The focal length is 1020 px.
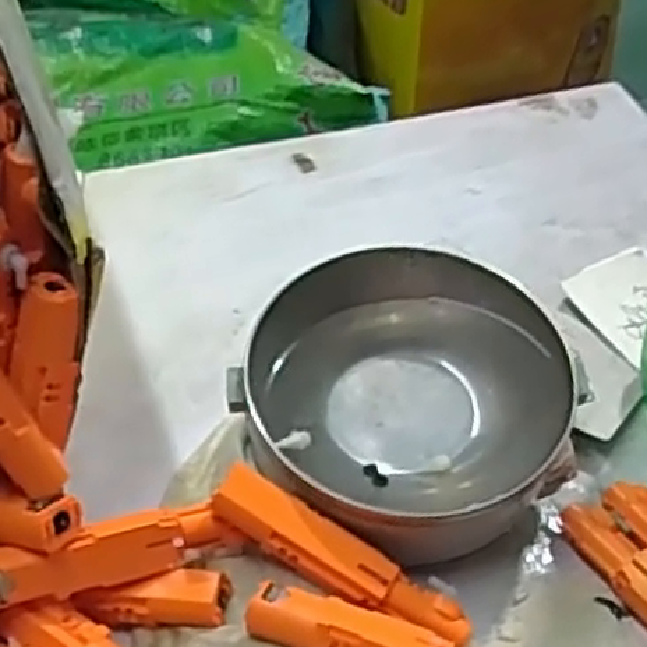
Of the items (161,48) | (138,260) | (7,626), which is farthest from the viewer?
(161,48)

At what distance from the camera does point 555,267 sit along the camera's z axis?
611 millimetres

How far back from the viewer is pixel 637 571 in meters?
0.427

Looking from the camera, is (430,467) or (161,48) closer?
(430,467)

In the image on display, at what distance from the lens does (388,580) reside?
408 mm

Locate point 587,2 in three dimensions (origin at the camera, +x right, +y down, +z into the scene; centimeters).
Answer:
(28.8, -34.4, 115.9)

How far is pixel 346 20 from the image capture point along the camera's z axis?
3.795 feet

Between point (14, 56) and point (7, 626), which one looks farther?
point (7, 626)

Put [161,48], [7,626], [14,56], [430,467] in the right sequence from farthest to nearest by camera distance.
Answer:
[161,48]
[430,467]
[7,626]
[14,56]

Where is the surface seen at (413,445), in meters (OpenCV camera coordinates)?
(0.041, 0.056, 0.464)

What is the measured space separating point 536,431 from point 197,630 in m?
0.170

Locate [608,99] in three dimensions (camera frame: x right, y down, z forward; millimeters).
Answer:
(199, -153, 732)

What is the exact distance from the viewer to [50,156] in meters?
0.362

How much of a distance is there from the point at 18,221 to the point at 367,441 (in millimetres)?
176

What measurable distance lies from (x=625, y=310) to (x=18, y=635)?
1.187 ft

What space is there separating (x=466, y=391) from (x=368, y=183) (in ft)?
0.754

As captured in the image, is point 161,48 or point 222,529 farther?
point 161,48

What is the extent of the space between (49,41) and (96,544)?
0.481m

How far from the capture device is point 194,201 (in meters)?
0.650

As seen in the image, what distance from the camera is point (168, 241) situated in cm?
62.5

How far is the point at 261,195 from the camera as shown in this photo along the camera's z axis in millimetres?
658

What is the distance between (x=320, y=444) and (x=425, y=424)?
0.168 feet

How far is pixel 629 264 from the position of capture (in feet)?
1.941
